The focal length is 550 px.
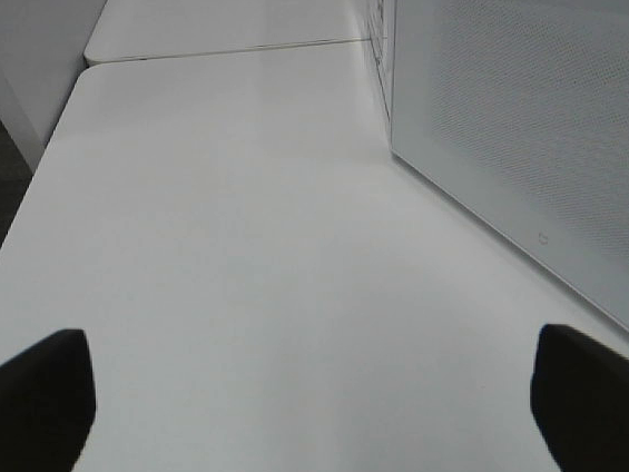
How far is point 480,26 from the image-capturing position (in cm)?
36.9

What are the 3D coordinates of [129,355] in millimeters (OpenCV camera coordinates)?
(-138, 89, 415)

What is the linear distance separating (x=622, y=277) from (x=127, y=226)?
400mm

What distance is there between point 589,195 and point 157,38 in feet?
1.949

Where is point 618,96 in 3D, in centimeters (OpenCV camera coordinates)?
(16.4, -7.6, 29.8)

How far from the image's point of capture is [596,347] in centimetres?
10.6

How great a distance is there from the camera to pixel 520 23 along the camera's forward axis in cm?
33.5

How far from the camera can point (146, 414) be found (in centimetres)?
38.3

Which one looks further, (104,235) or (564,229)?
(104,235)

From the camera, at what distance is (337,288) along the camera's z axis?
439 millimetres

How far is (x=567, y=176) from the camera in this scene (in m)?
0.356

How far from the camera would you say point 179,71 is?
673 millimetres

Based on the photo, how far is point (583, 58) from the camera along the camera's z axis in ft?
1.005

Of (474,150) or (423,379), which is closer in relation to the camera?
(423,379)

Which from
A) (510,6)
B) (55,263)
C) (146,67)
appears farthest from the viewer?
(146,67)

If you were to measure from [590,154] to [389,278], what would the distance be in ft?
0.569

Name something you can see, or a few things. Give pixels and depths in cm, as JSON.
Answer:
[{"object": "door", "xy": [539, 125], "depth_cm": 35.7}]

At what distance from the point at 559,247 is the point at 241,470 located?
26.5 centimetres
